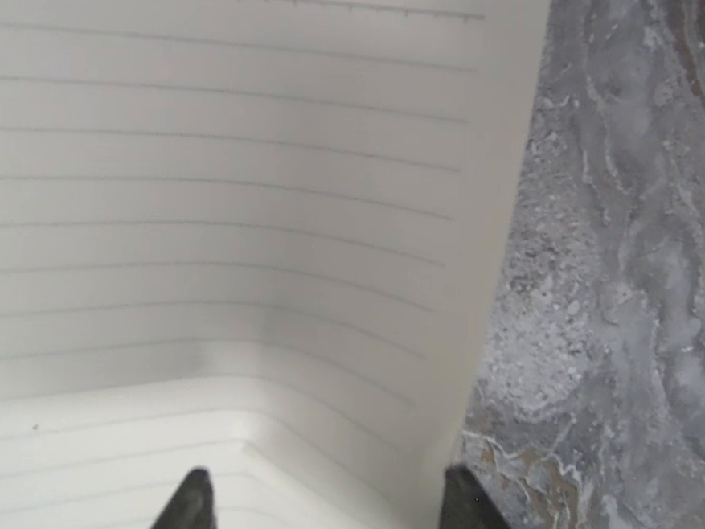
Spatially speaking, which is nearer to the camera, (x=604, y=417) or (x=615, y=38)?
(x=615, y=38)

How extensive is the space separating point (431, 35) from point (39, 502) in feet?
0.412

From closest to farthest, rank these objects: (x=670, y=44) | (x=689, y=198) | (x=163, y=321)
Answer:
1. (x=163, y=321)
2. (x=670, y=44)
3. (x=689, y=198)

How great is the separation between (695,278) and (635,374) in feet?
0.110

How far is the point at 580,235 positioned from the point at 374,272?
6.2 cm

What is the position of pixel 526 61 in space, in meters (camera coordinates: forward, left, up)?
(0.127, -0.041, 0.046)

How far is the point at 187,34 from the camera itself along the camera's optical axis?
96mm

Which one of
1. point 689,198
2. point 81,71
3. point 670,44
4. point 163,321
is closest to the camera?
point 81,71

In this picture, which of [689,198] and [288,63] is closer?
[288,63]

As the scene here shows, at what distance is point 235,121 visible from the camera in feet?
0.345

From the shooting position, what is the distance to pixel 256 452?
13.5cm

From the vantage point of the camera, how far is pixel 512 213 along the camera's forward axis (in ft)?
0.463

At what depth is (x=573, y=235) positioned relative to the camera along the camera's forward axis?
15.1cm

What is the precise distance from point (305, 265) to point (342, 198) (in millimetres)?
17

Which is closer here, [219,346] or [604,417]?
[219,346]

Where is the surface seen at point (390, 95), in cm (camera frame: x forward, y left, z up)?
(11.6, -0.8, 3.5)

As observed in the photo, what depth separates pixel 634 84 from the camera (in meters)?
0.142

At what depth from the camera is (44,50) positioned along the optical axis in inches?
3.49

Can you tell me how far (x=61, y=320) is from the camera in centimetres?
10.7

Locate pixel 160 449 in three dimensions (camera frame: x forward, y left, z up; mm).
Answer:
(126, 44, -38)

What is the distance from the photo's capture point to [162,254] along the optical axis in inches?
4.33

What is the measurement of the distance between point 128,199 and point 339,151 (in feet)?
0.145

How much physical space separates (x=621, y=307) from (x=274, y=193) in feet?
0.370
